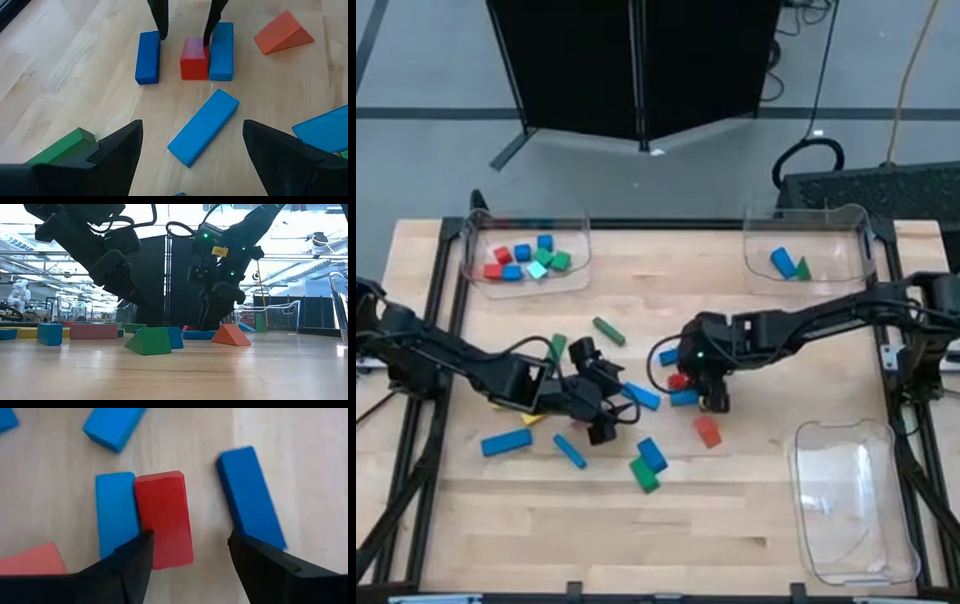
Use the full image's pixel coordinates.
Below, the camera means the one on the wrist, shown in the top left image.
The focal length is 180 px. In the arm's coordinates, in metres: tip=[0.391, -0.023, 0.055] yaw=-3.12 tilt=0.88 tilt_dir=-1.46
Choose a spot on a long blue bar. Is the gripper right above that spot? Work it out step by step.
Long blue bar: at (203, 127)
Spot straight below the gripper: (193, 149)
Gap right in the image ≈ 0.010 m
Gap up in the image ≈ 0.020 m
Image right, in the arm's axes = (cos(yaw), sin(yaw)) = (cos(-3.12), sin(-3.12)) = (-1.000, -0.022)
Image up, in the arm's axes = (-sin(yaw), cos(yaw)) = (0.022, -1.000)
Move = gap right · image right + gap up · image up = 0.010 · (-1.000, -0.022) + 0.020 · (0.022, -1.000) = (-0.010, -0.020) m
Target = tip + move = (0.391, -0.023) + (-0.010, -0.020) = (0.381, -0.043) m
Length of the move = √((-0.010)² + (-0.020)²) = 0.022 m
Lined up (within 0.02 m)? 0.022 ≥ 0.02, so no
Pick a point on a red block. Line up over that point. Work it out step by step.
Red block: at (194, 57)
Spot straight below the gripper: (193, 149)
Gap right in the image ≈ 0.007 m
Gap up in the image ≈ 0.090 m
Image right, in the arm's axes = (cos(yaw), sin(yaw)) = (cos(-3.12), sin(-3.12)) = (-1.000, -0.022)
Image up, in the arm's axes = (-sin(yaw), cos(yaw)) = (0.022, -1.000)
Move = gap right · image right + gap up · image up = 0.007 · (-1.000, -0.022) + 0.090 · (0.022, -1.000) = (-0.005, -0.090) m
Target = tip + move = (0.391, -0.023) + (-0.005, -0.090) = (0.386, -0.113) m
Length of the move = √((-0.005)² + (-0.090)²) = 0.090 m
Lined up before moving (within 0.02 m)? 0.090 ≥ 0.02, so no
